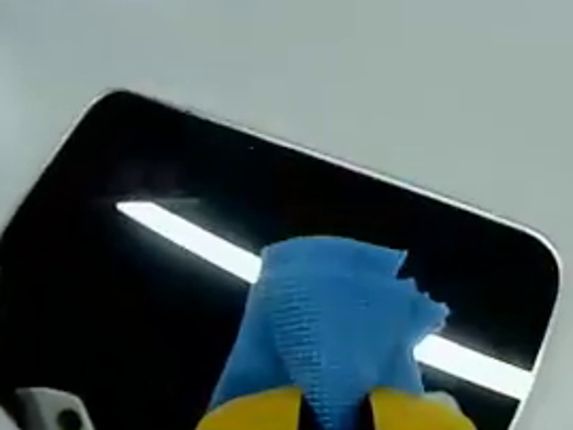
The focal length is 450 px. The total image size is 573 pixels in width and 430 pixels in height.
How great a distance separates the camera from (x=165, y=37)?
0.235 meters

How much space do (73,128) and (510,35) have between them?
0.728 ft

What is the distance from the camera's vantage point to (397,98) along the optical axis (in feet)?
0.582

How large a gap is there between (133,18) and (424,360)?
10.00 inches

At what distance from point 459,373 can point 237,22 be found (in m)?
0.199

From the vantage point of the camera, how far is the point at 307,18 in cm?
21.3

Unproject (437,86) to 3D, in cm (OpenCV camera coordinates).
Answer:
(6.3, -5.4, 17.6)

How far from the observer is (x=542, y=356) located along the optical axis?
0.117 meters

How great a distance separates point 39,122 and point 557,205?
26.5 cm

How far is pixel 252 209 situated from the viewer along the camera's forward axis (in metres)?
0.165

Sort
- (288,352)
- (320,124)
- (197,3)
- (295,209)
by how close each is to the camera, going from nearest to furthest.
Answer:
(288,352)
(295,209)
(320,124)
(197,3)

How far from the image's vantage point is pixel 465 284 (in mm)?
134

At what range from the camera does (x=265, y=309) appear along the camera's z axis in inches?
4.42

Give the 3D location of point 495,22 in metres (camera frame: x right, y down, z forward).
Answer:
(0.099, -0.092, 0.185)

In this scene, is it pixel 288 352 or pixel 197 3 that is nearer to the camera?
pixel 288 352

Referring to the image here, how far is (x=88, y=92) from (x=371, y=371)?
214 millimetres

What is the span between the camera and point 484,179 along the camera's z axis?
0.153m

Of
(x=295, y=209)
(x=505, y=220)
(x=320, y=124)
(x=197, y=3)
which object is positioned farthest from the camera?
(x=197, y=3)

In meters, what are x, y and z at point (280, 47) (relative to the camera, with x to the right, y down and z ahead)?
(-0.004, -0.081, 0.208)

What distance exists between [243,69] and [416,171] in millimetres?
98

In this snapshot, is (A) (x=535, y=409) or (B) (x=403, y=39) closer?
(A) (x=535, y=409)

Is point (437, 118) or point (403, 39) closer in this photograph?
point (437, 118)

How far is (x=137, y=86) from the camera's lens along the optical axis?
221mm
